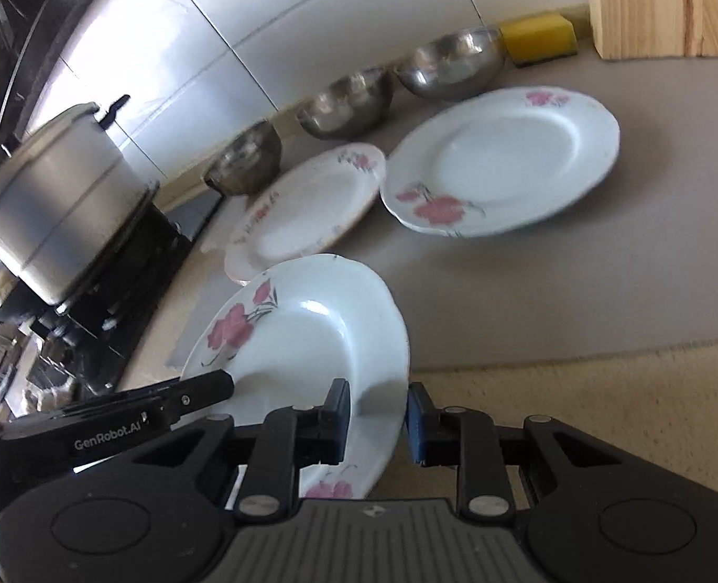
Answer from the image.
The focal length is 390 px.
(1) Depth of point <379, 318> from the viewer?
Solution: Approximately 15.7 cm.
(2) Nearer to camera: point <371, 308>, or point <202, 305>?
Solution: Point <371, 308> sits closer.
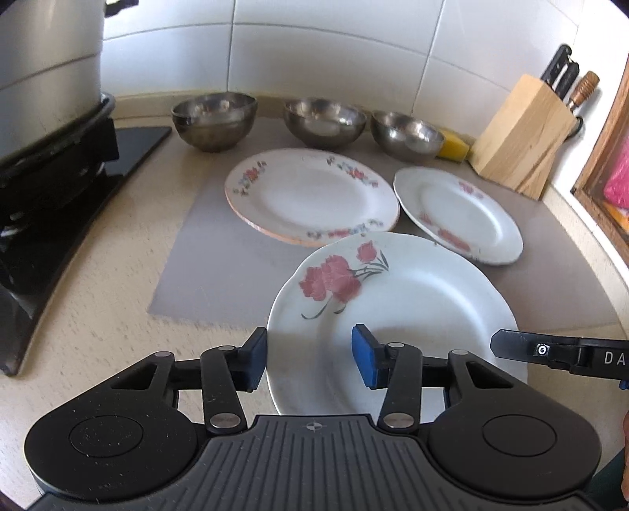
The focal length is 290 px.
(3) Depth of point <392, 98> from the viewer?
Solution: Approximately 43.9 cm.
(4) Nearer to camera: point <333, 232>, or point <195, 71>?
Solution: Point <333, 232> sits closer.
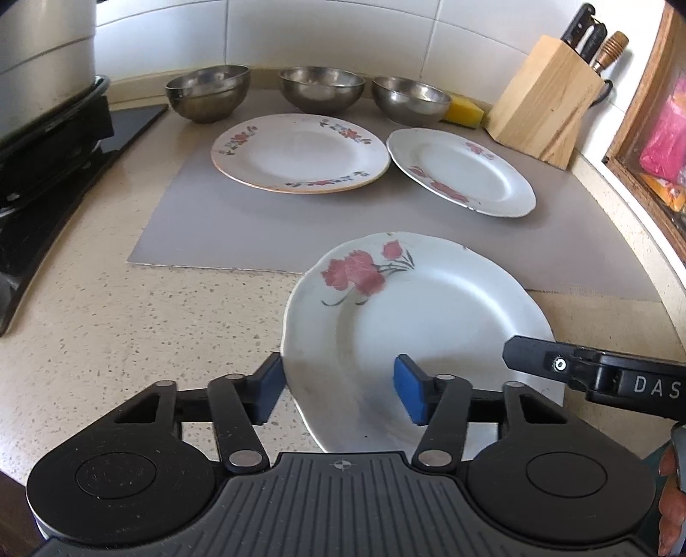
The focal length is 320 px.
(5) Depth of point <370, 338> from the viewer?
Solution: Approximately 18.0 cm.
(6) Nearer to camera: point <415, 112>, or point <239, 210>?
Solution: Point <239, 210> sits closer.
